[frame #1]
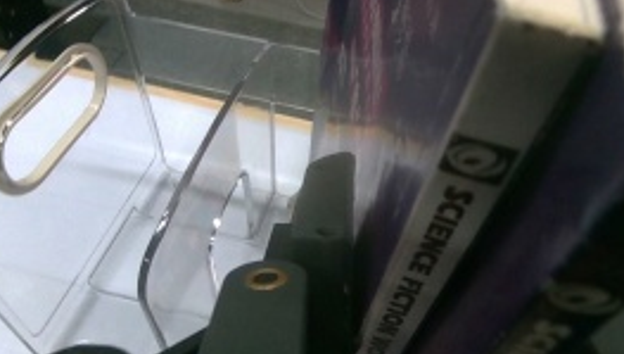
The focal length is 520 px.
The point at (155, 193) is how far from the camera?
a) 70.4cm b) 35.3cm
b
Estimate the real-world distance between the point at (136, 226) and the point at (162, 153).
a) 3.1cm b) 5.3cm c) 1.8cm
b
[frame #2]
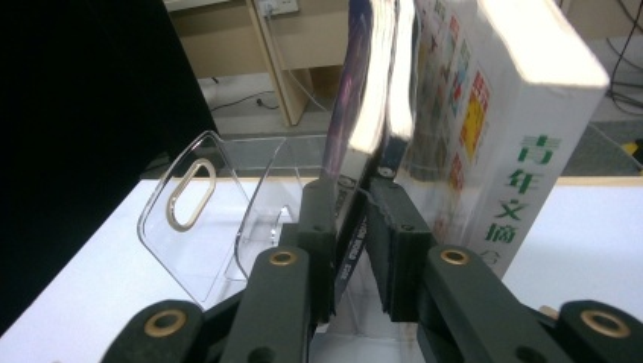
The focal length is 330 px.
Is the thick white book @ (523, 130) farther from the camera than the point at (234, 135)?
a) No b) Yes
a
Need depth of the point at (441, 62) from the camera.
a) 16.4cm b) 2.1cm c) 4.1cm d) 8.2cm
a
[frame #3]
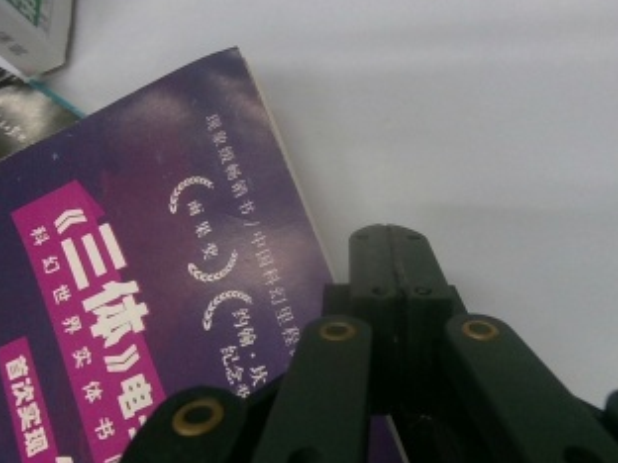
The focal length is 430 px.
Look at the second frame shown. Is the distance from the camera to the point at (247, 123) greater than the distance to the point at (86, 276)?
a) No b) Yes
b
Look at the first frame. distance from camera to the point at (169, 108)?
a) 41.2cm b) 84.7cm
a
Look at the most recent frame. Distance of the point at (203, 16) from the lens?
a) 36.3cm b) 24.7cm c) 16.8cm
c
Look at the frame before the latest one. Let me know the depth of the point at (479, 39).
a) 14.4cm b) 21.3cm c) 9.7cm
c
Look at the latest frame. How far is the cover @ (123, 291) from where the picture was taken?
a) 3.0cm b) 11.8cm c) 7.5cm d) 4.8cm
b
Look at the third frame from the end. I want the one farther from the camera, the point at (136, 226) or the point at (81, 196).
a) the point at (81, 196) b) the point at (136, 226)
b
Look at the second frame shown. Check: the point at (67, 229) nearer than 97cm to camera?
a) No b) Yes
a
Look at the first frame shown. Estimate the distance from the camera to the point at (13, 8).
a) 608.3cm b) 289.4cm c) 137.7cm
c
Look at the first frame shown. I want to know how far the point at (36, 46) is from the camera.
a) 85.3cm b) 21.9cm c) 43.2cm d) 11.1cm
b
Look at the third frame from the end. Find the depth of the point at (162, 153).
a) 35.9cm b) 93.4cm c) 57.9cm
a
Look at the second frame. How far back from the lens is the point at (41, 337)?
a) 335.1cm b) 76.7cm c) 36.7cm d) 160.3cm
c
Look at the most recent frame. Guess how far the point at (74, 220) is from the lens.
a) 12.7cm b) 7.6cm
a
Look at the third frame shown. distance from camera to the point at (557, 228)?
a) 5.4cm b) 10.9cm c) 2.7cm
b
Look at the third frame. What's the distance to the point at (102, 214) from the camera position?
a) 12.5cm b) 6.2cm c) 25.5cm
a
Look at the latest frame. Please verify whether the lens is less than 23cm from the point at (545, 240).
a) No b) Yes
b
